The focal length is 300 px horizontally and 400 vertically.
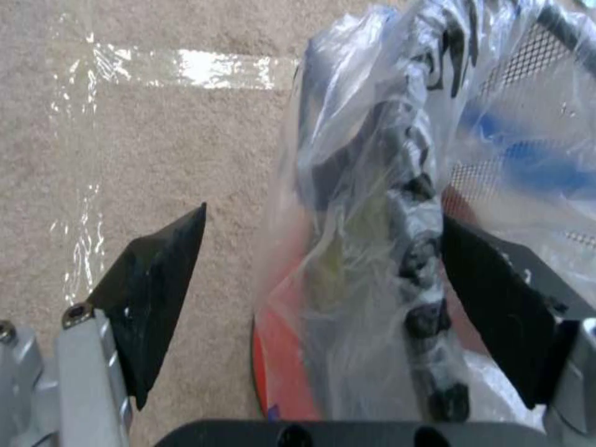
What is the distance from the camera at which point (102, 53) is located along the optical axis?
1.158ft

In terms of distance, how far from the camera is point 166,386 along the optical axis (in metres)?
0.28

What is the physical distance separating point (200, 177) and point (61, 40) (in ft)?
0.63

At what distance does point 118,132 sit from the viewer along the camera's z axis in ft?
1.10

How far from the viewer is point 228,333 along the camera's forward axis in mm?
317

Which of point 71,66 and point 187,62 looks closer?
point 71,66

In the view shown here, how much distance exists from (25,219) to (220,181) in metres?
0.18

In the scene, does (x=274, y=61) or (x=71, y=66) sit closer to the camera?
(x=71, y=66)

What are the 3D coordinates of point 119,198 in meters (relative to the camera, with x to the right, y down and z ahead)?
(-0.187, -0.019, 0.315)

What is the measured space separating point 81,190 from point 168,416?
0.19 meters

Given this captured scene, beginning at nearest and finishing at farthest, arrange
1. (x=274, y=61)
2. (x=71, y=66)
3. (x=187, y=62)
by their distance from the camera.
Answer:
(x=71, y=66) → (x=187, y=62) → (x=274, y=61)

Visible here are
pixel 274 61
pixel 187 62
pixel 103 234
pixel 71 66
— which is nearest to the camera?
pixel 103 234

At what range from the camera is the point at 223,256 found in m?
0.34

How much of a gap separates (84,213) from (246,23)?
0.931 ft

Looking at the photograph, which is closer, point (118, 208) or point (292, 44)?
point (118, 208)

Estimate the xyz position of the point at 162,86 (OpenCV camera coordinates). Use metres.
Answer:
(-0.165, -0.123, 0.368)

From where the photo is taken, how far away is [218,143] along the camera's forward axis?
14.65 inches

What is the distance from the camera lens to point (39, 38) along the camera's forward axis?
332 mm

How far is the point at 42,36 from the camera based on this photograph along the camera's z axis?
33.4 centimetres

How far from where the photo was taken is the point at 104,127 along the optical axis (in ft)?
1.08

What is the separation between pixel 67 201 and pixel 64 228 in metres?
0.02

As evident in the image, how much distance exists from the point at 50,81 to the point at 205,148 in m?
0.17

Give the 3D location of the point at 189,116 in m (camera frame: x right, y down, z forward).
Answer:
(-0.133, -0.097, 0.369)
